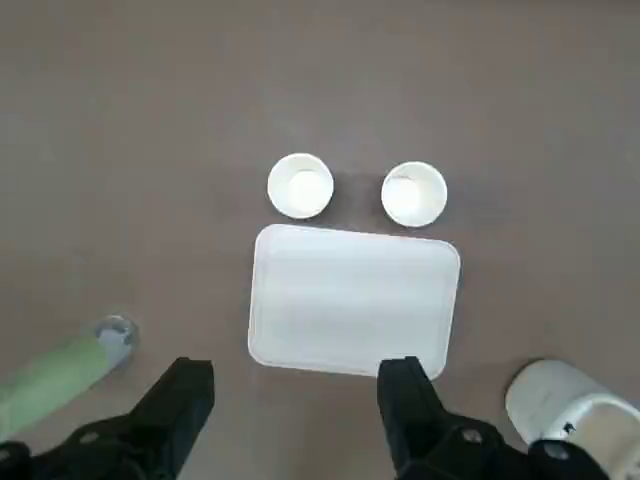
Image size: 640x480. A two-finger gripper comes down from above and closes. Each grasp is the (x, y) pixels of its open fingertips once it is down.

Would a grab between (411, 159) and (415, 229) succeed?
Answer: Yes

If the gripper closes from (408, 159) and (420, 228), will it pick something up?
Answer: Yes

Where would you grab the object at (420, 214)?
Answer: [[409, 230], [410, 158]]

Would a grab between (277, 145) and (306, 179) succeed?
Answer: Yes

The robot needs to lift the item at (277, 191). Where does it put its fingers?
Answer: [[265, 199], [313, 150]]

